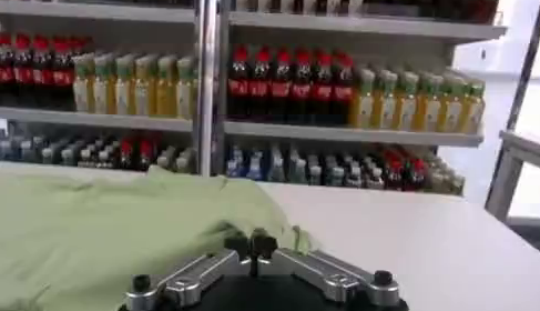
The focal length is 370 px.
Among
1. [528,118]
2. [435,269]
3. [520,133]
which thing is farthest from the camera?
[528,118]

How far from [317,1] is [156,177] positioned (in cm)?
94.4

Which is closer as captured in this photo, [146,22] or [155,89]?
[155,89]

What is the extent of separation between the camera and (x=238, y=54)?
1239 millimetres

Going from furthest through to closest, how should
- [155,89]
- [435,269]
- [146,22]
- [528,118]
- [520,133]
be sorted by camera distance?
[528,118] > [146,22] > [155,89] > [520,133] > [435,269]

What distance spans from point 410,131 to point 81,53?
1.207 metres

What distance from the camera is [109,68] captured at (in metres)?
1.261

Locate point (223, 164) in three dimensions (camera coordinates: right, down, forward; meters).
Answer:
(-0.168, 0.034, 1.298)

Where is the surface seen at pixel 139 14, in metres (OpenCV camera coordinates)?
(-0.431, -0.460, 1.185)

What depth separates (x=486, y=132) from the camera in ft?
6.042

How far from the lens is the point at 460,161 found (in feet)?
6.109

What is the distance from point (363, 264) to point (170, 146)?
1185mm

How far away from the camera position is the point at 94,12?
1.173 meters

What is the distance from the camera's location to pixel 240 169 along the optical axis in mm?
1350

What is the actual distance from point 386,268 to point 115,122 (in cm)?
111.4

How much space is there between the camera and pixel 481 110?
1306 mm

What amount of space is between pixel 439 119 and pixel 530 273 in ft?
3.271

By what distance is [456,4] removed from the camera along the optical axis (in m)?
1.266

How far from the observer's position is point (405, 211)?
0.521 m

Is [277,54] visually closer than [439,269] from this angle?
No

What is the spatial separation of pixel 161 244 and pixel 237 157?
3.390ft

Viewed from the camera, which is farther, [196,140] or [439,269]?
[196,140]

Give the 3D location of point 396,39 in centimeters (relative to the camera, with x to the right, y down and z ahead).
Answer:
(51.3, -47.2, 155.3)
